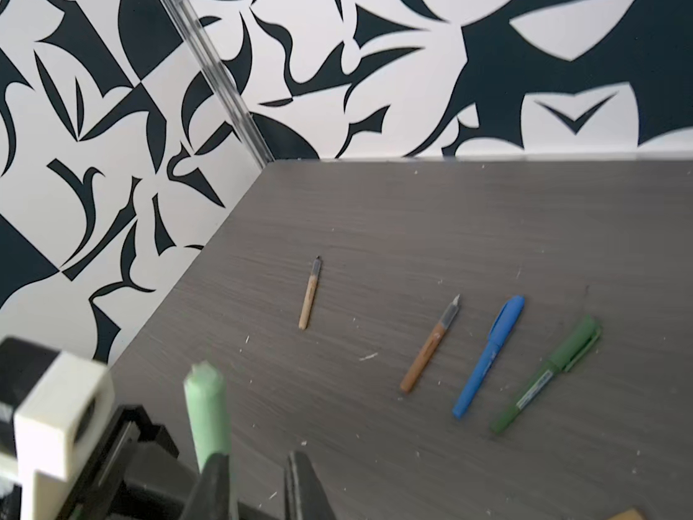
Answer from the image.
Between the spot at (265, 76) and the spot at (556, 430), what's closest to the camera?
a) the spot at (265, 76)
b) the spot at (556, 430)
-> b) the spot at (556, 430)
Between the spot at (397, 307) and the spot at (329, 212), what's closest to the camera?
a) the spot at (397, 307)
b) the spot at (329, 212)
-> a) the spot at (397, 307)
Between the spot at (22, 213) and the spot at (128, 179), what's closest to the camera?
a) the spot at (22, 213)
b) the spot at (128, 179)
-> a) the spot at (22, 213)
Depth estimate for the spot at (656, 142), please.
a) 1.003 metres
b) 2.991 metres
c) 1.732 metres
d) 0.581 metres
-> d) 0.581 metres
